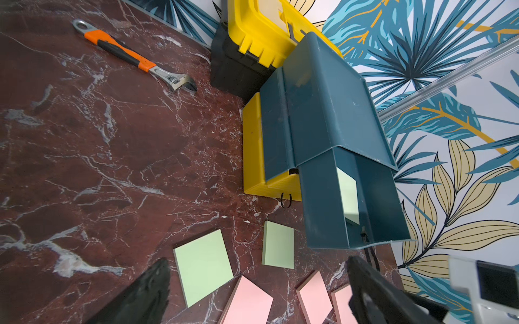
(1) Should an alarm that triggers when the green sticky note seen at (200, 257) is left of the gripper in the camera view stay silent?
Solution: no
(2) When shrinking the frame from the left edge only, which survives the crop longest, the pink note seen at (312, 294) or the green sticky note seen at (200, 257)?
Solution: the pink note
